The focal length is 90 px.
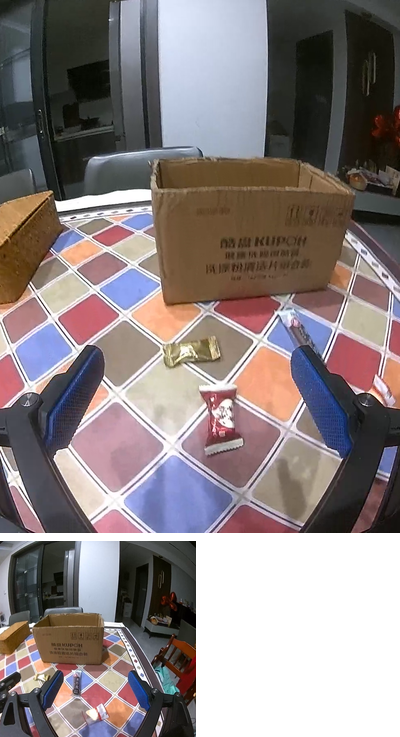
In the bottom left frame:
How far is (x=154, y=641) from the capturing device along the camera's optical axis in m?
2.018

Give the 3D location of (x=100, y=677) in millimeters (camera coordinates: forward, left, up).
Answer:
(283, -8, -124)

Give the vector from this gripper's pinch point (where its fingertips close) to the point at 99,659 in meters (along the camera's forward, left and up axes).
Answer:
(0.188, -0.007, -0.026)

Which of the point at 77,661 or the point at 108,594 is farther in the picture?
the point at 108,594

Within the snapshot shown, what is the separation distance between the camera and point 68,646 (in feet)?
0.917

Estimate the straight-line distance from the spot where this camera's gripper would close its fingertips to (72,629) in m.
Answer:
0.158

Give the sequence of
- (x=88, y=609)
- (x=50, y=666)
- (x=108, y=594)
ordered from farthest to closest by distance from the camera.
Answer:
1. (x=88, y=609)
2. (x=108, y=594)
3. (x=50, y=666)

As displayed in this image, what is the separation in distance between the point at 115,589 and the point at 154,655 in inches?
53.96

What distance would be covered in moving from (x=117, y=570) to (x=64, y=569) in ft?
2.992

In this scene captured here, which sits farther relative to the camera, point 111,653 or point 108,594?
point 108,594

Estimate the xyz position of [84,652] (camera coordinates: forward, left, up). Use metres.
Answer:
(0.295, 0.042, -0.044)

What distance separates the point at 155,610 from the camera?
210.4 centimetres

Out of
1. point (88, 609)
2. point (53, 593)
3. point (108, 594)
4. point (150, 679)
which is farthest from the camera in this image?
point (53, 593)

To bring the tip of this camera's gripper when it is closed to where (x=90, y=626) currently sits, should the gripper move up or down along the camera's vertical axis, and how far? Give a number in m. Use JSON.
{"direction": "up", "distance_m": 0.077}

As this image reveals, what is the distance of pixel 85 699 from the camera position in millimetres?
213

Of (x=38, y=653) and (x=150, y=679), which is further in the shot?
(x=38, y=653)

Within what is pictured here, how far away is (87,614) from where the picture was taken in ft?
1.233

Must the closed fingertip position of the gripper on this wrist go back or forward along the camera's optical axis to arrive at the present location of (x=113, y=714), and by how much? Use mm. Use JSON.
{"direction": "forward", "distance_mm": 47}

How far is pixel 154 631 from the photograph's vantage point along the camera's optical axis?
2.002m

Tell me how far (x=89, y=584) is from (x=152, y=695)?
1.451 meters

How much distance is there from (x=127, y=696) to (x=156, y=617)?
2348 millimetres

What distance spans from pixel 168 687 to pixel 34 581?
2245mm

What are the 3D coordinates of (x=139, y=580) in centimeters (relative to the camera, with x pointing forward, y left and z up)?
(259.4, -147.4, 212.6)

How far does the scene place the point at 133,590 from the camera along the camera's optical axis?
299.0cm

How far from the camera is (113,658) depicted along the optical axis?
37.0 centimetres

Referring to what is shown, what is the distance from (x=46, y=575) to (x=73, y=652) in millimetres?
3912

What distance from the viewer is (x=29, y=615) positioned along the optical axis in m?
0.787
